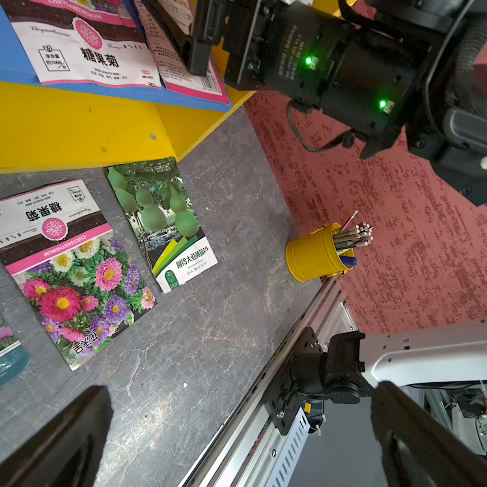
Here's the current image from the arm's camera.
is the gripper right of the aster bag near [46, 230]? Yep
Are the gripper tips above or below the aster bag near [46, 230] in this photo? Below
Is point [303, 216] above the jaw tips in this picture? Yep
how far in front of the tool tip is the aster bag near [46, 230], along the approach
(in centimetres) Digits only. 20
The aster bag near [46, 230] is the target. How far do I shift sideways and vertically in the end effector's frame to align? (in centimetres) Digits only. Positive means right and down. [-21, 3]
